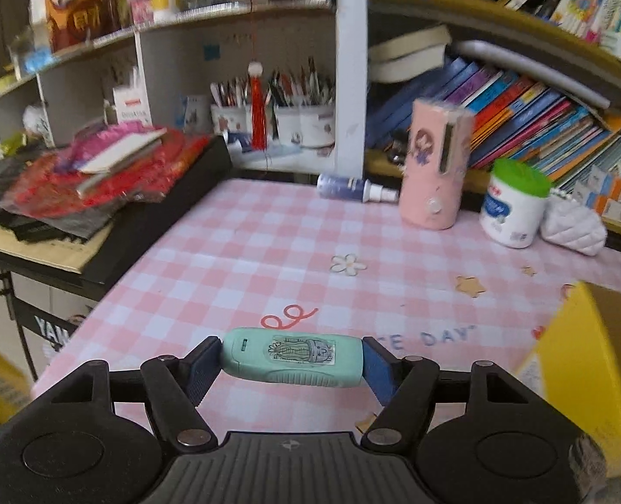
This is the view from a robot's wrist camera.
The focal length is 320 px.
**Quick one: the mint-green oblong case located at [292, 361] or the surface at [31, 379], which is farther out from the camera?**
The surface at [31, 379]

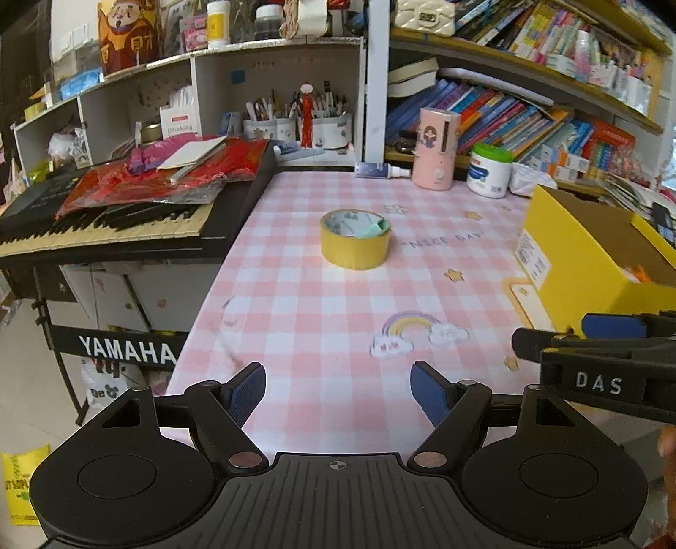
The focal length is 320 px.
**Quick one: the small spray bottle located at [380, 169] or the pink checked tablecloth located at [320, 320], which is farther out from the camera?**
The small spray bottle

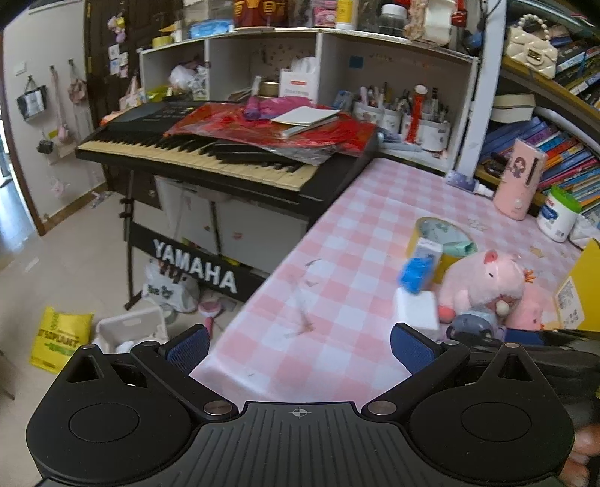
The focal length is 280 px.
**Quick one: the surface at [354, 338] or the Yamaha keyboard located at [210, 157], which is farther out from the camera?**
The Yamaha keyboard located at [210, 157]

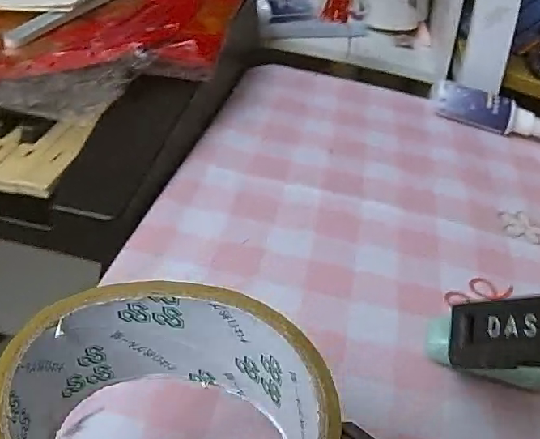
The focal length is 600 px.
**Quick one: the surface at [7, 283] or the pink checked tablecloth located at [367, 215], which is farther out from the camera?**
The surface at [7, 283]

